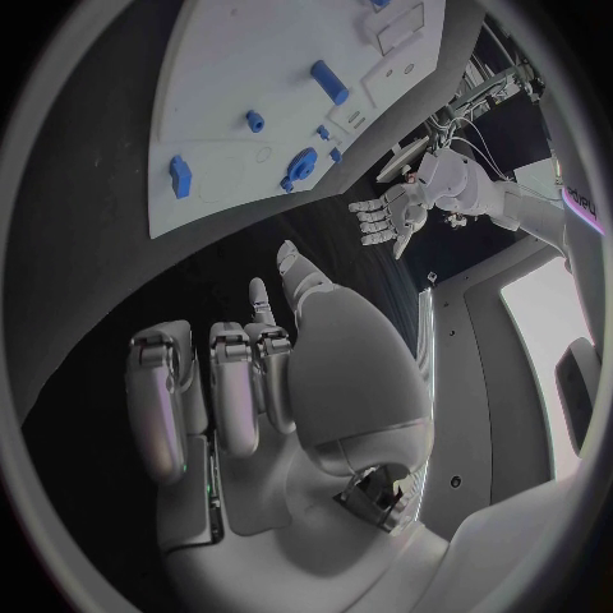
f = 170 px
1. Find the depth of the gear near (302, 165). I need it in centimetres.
The camera is 25.5cm from the gear near (302, 165).
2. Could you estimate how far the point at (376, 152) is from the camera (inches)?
It's about 19.1in away.
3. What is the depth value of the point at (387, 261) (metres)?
Close to 1.956m.
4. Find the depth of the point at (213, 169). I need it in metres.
That's 0.150m.
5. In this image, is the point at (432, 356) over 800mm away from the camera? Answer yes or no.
yes
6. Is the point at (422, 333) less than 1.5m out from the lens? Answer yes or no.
no
